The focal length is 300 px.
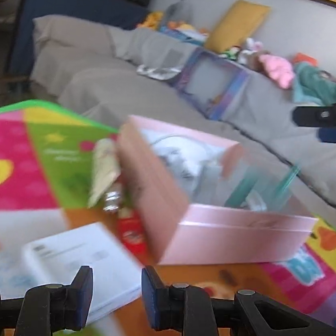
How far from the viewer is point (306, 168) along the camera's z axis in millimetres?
1056

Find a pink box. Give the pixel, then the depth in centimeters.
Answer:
[216,232], 26.7 centimeters

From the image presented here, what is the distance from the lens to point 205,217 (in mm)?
254

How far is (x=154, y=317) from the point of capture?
0.309ft

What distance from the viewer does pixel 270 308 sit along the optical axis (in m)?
0.083

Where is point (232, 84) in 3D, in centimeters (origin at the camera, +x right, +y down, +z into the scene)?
(29.6, -37.2, 129.6)

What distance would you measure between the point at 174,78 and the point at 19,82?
3.233 feet

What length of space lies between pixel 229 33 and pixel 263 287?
1508mm

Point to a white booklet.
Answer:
(75, 259)

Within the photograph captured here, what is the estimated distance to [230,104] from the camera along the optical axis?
1337 mm

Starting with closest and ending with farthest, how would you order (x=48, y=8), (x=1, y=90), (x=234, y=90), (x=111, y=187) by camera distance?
(x=111, y=187)
(x=234, y=90)
(x=1, y=90)
(x=48, y=8)

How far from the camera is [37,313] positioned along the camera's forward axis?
7.0cm

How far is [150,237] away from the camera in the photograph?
0.938 ft

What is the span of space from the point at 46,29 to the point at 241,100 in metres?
1.352

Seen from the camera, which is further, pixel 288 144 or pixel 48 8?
pixel 48 8

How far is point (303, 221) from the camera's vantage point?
322 millimetres

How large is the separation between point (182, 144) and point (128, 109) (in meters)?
0.634

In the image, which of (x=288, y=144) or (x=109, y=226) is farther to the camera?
(x=288, y=144)

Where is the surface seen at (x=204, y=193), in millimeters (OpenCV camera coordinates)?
(45, 31, 370)

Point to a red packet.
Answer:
[128, 229]
